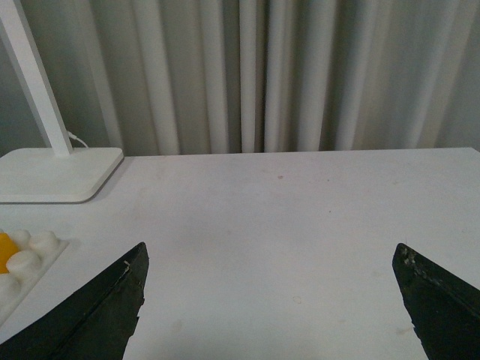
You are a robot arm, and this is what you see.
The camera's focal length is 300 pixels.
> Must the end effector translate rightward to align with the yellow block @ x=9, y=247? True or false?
false
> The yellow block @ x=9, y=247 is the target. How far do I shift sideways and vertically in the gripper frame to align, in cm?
left by 24.4 centimetres and down by 13.8 centimetres
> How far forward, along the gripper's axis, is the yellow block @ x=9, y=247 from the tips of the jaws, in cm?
15.2 centimetres
